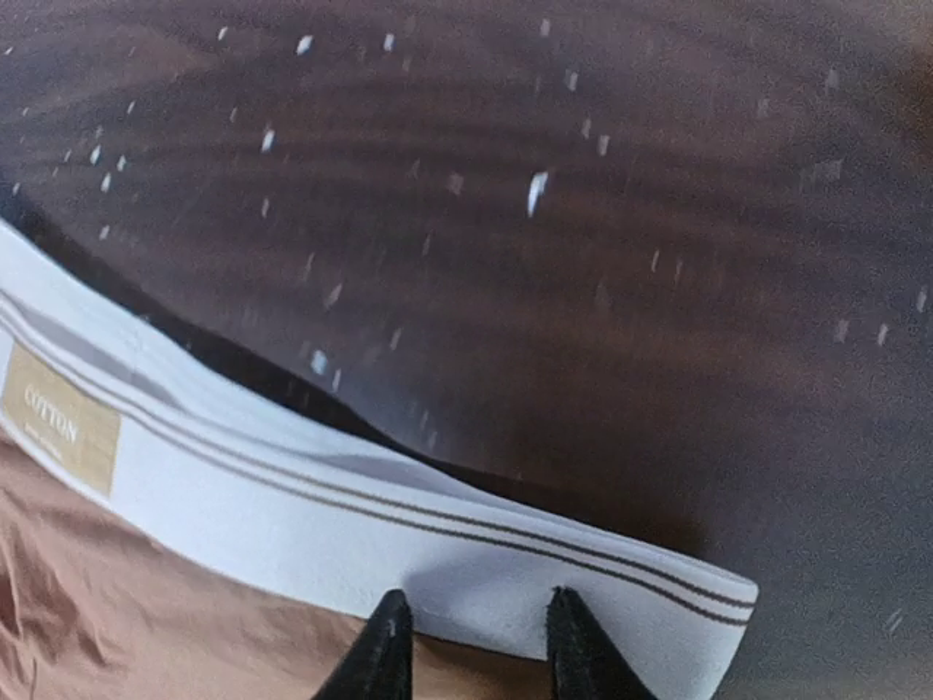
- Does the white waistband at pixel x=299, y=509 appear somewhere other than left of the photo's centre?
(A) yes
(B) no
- B
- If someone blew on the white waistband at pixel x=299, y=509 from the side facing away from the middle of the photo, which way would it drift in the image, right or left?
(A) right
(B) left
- A
